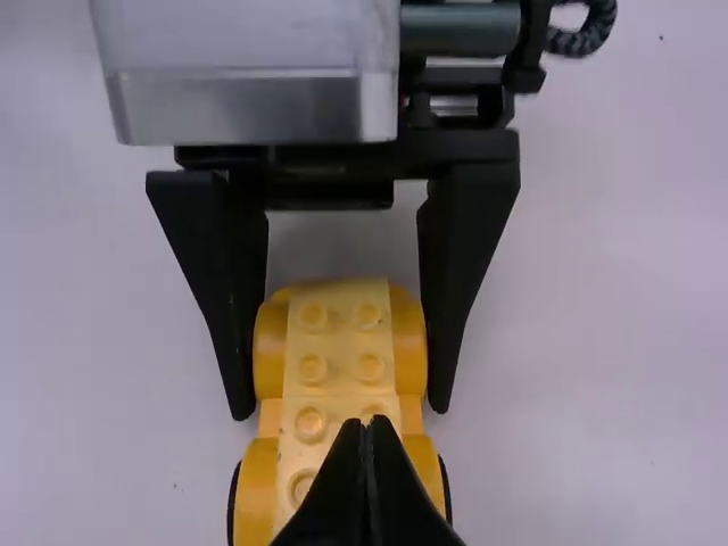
### Less than 40 centimetres from the camera: is that where pixel <33, 38> is?
Options: Yes | No
Yes

### Is the separation between pixel <436, 222> and the camera under 31 centimetres?
Options: Yes | No
Yes

### farther from camera: pixel <592, 243> than pixel <454, 399>?
Options: Yes | No
Yes

### camera to pixel <592, 468> distance pls
Options: 15.3 centimetres | 5.0 centimetres | 10.5 centimetres | 7.2 centimetres
15.3 centimetres

### Measure how far pixel <436, 222> and pixel <33, 38> are from each other.
Options: 117.5 centimetres | 59.3 centimetres | 29.9 centimetres | 15.1 centimetres
29.9 centimetres

### How far apart are pixel <366, 456> and pixel <221, 358> in real space, point to point?
Options: 11.8 centimetres | 29.8 centimetres | 7.4 centimetres | 18.7 centimetres
7.4 centimetres

